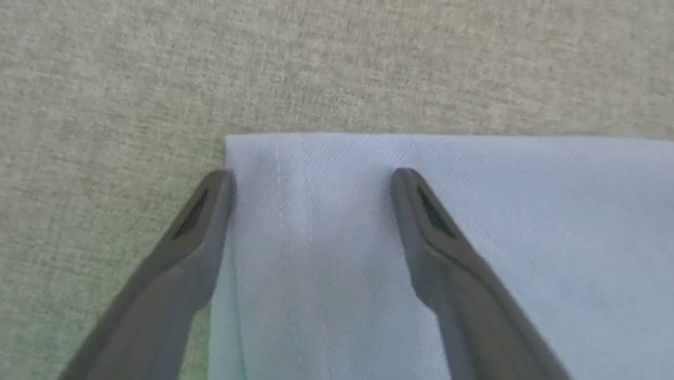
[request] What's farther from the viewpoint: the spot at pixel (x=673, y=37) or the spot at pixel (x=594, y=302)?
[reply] In terms of distance to the camera, between the spot at pixel (x=673, y=37) and the spot at pixel (x=594, y=302) the larger belongs to the spot at pixel (x=673, y=37).
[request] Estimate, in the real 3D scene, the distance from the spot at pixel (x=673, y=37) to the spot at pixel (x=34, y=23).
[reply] Straight-line distance, the spot at pixel (x=673, y=37) to the spot at pixel (x=34, y=23): 20.4 centimeters.
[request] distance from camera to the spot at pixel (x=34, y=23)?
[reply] The picture puts the spot at pixel (x=34, y=23) at a depth of 11.0 centimeters.
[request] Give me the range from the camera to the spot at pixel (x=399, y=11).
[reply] From the viewpoint of this photo, the spot at pixel (x=399, y=11) is 12.5 centimeters away.
